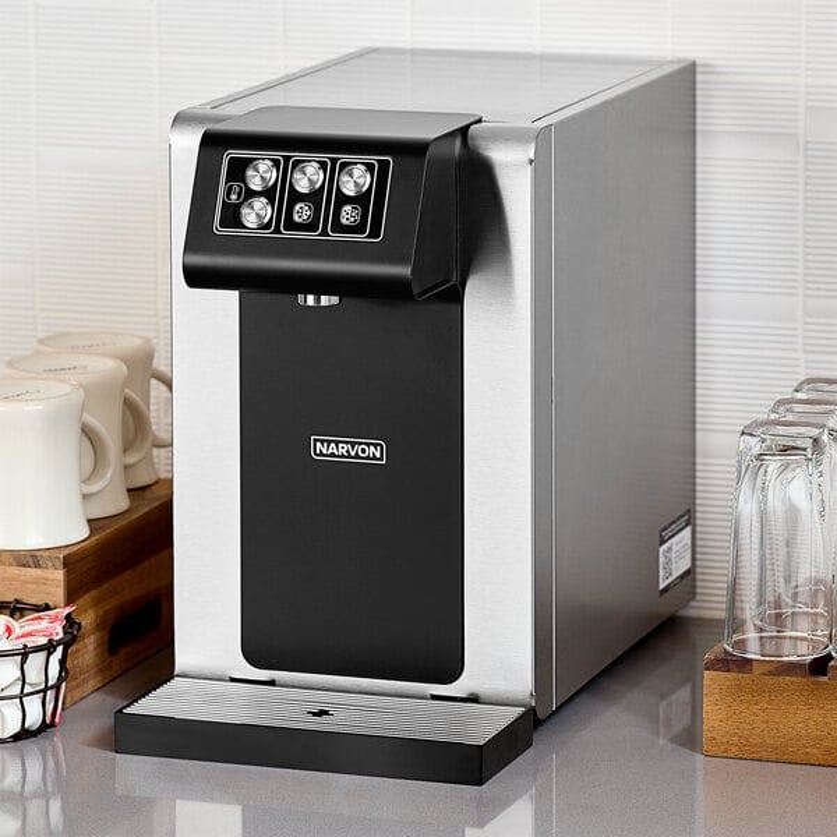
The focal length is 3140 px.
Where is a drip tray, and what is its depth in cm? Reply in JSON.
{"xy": [324, 731], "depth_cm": 191.7}
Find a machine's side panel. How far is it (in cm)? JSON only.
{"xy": [621, 360], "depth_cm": 205.9}
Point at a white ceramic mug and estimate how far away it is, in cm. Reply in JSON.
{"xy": [134, 384], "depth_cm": 217.9}
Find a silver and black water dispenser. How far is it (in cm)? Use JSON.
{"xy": [423, 408], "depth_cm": 193.5}
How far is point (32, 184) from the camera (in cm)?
238.6
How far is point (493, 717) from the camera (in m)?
1.932
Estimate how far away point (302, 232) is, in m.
1.855
